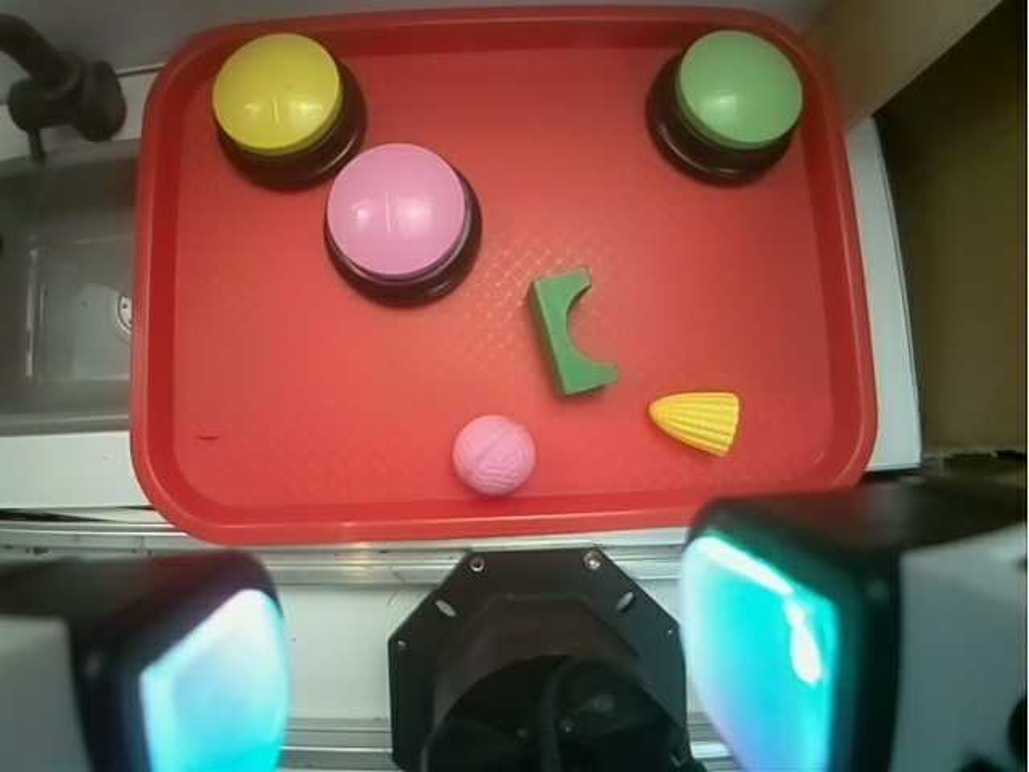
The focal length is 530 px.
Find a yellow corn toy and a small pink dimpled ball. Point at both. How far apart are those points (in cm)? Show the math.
Yellow corn toy: pixel (698, 422), depth ≈ 27.0 cm
Small pink dimpled ball: pixel (494, 455), depth ≈ 25.7 cm
Gap in the image plane ≈ 10.6 cm
Depth gap = 27.0 − 25.7 = 1.3 cm
Straight-line distance = √(gap in the image plane² + depth gap²) = √(10.6² + 1.3²) = 10.7 cm
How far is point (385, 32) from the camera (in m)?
0.296
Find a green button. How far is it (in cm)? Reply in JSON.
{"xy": [737, 97], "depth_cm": 27.8}
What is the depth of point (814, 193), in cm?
30.3
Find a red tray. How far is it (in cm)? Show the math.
Pixel: (322, 401)
Edge pixels: (135, 285), (858, 258)
Apparent size = √((858 − 135)² + (285 − 258)²) = 724 px
Physical size ≈ 40.4 cm
Distance = focal length × physical size / apparent size = 530 × 40.4 / 724 = 29.6 cm
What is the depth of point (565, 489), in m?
0.286
